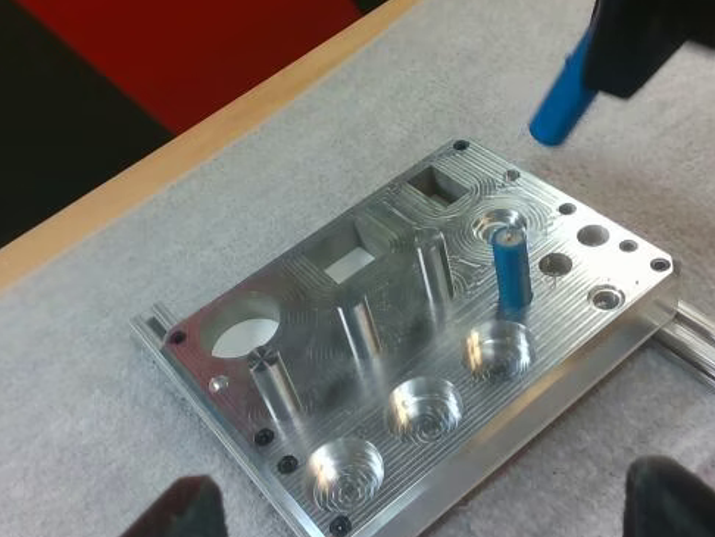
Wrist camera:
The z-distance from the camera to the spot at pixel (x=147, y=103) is 43 in.
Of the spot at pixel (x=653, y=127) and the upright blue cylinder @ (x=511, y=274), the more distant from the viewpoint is the spot at pixel (x=653, y=127).
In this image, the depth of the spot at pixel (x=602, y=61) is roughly 12 in.
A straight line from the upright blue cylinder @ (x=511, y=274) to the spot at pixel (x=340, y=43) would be 16 in long.
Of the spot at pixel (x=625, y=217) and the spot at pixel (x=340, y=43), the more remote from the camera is the spot at pixel (x=340, y=43).
